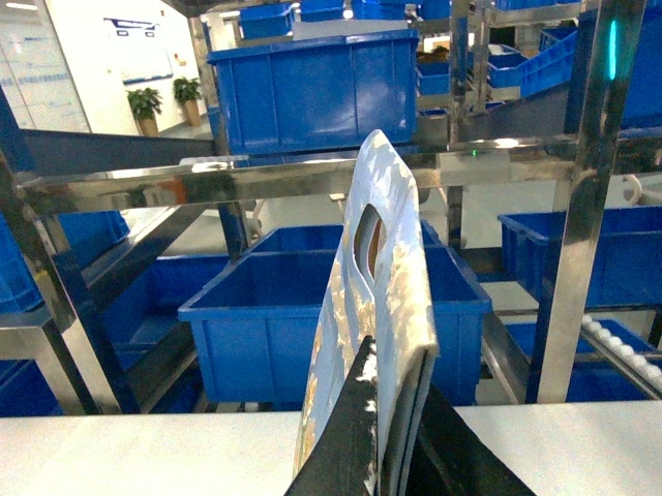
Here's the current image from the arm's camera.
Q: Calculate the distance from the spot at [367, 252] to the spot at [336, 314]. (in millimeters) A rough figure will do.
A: 34 millimetres
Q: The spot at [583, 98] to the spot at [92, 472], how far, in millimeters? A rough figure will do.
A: 710 millimetres
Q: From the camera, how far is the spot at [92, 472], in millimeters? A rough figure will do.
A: 531 millimetres
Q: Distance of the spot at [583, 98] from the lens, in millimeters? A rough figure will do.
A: 387 millimetres
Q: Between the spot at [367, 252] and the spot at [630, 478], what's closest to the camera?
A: the spot at [367, 252]
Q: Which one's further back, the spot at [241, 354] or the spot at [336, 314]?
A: the spot at [241, 354]
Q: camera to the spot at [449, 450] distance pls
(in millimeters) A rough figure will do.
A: 65 millimetres
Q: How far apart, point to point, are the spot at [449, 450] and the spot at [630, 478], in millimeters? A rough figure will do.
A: 534 millimetres
